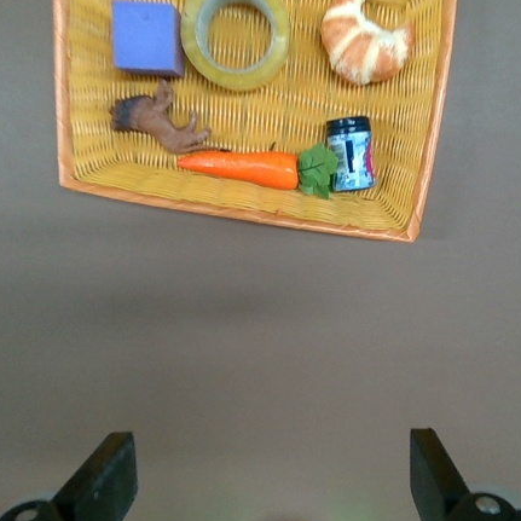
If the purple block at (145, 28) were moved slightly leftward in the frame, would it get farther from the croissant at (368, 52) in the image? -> Yes.
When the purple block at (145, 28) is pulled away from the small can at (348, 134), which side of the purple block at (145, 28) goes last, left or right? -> Right.
